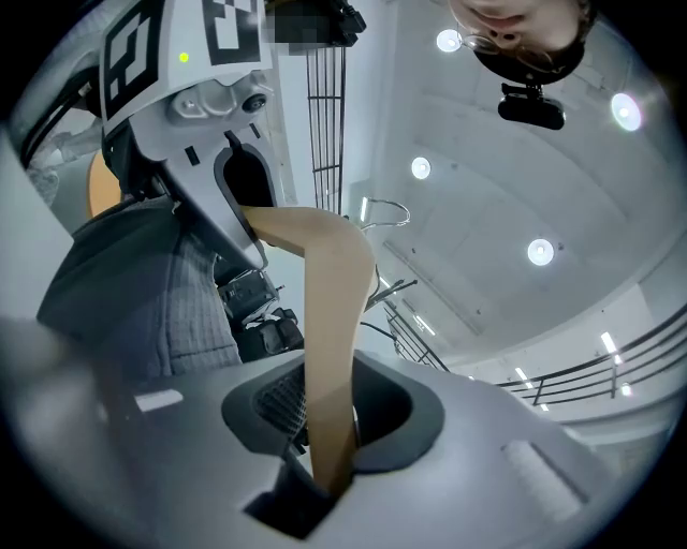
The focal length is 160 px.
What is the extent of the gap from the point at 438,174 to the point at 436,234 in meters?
1.875

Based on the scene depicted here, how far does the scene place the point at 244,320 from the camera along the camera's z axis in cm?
247.3

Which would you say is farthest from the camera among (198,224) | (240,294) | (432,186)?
(432,186)

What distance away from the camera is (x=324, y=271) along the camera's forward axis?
10.2 centimetres

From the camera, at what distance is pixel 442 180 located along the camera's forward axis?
12.005 ft

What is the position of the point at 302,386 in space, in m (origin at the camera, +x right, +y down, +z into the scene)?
(-0.024, 0.070, 0.084)

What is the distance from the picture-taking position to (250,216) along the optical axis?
108 millimetres

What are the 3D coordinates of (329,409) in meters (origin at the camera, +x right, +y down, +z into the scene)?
(-0.007, 0.080, 0.077)

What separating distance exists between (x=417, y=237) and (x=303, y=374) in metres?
6.053

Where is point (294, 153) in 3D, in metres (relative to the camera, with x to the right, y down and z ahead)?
(-1.000, -2.493, 2.921)

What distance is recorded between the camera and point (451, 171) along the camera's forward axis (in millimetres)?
3343

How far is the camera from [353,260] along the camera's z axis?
10.4cm

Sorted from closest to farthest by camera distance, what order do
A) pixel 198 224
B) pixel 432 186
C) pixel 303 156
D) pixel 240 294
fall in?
pixel 198 224
pixel 240 294
pixel 303 156
pixel 432 186

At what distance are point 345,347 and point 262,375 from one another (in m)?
0.047

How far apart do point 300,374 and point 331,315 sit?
0.039 meters

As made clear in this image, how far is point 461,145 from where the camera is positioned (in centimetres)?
279.1

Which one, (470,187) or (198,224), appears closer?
(198,224)

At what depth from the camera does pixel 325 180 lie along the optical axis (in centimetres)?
383.7

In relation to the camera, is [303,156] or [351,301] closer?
[351,301]

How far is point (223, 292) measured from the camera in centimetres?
240.9

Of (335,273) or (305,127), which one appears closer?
(335,273)

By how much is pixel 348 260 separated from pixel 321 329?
0.046 meters

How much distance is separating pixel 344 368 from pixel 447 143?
16.673ft
